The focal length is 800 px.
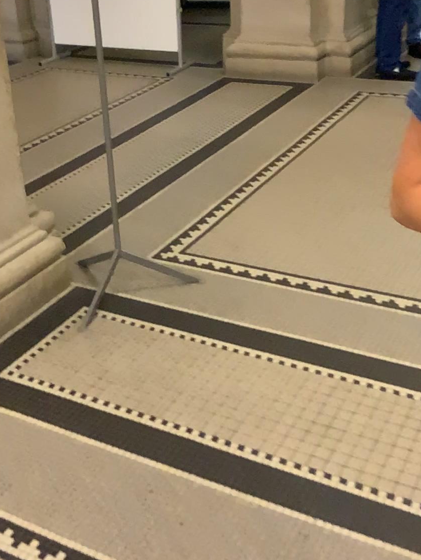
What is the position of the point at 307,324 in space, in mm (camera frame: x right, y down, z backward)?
(331, 150, -2784)

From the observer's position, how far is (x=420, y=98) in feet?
3.06

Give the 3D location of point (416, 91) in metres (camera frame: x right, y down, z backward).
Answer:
(0.24, -0.22, -0.95)

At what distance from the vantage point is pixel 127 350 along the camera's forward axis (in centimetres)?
269

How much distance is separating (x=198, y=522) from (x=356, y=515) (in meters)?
0.38

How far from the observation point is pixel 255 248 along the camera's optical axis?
330cm

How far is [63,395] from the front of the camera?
8.08 feet

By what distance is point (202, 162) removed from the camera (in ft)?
13.9

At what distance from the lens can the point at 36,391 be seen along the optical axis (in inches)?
97.8

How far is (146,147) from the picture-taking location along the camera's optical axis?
4450mm

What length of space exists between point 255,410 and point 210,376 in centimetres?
22

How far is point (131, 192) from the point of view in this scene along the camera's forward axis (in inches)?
153

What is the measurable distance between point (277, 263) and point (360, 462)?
1166 millimetres

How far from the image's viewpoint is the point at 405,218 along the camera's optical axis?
988 millimetres

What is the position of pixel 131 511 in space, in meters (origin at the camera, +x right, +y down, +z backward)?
(-0.20, 0.57, -2.01)
